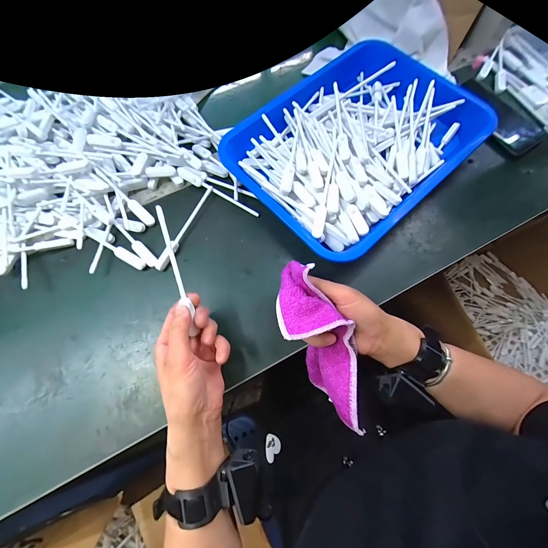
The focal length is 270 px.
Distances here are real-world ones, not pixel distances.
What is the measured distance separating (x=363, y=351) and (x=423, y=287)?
1.734 feet

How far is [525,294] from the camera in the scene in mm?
899

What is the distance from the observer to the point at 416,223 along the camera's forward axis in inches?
15.63

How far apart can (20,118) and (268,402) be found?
0.630 m

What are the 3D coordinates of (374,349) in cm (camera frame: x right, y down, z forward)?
(11.7, 8.8, 31.4)

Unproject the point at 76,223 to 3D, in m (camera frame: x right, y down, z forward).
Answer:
(-0.271, -0.069, 0.370)

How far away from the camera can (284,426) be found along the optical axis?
1.547 feet

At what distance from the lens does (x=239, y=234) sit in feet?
1.309

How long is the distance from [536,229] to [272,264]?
34.66 inches

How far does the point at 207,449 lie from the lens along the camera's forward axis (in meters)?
0.274

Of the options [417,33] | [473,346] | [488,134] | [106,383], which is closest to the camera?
[106,383]

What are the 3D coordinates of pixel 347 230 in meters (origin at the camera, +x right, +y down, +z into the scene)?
(0.098, -0.058, 0.361)

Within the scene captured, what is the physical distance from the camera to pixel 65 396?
329mm

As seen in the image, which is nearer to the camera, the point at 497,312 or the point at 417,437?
the point at 417,437

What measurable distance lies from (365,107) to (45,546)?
2.734ft

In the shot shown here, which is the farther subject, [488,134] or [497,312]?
[497,312]

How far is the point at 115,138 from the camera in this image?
0.396 metres

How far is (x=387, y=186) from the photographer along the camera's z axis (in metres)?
0.374

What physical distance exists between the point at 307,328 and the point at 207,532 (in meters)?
0.216

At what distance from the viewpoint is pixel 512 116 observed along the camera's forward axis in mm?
470

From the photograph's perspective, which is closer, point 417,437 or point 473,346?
point 417,437

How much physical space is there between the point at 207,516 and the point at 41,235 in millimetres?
425

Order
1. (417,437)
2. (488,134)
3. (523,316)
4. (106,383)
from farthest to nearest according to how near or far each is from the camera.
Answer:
(523,316)
(488,134)
(106,383)
(417,437)
